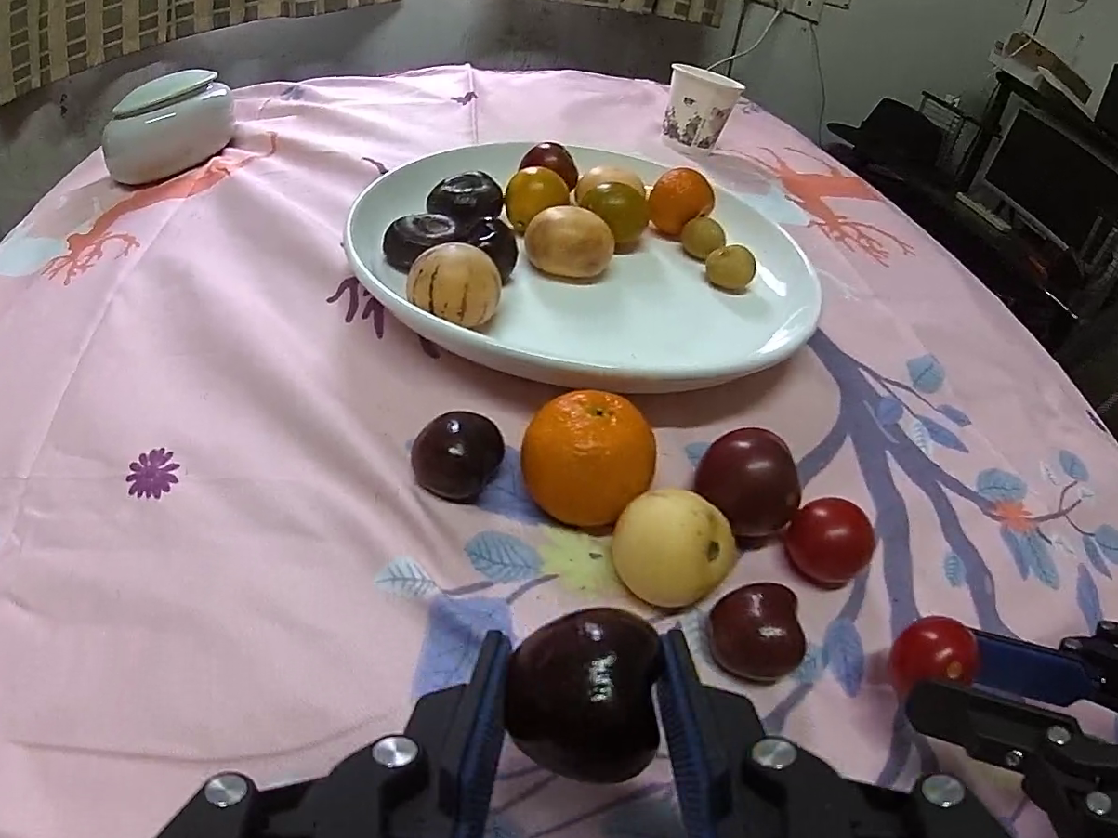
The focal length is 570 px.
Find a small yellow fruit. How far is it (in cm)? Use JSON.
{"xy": [672, 541], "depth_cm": 16.6}
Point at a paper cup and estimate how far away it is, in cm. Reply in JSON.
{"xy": [703, 100], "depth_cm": 42.5}
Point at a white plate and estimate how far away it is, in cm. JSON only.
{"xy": [651, 327], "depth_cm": 27.2}
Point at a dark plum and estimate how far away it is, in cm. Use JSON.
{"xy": [579, 691], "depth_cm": 10.8}
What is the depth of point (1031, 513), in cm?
24.1
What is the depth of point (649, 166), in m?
0.358
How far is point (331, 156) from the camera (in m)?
0.362
